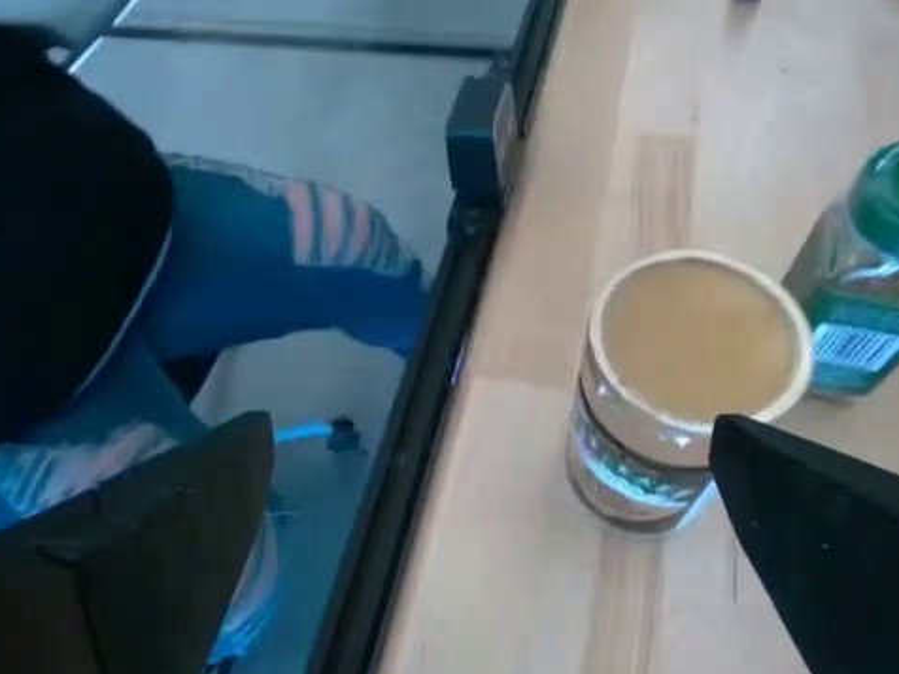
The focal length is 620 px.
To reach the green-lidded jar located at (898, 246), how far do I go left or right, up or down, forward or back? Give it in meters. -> Right: 0.130 m, up: 0.016 m, forward: 0.090 m
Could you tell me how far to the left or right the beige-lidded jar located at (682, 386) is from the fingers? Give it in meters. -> Right: 0.052 m
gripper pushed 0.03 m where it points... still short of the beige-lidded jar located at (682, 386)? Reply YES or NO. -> YES
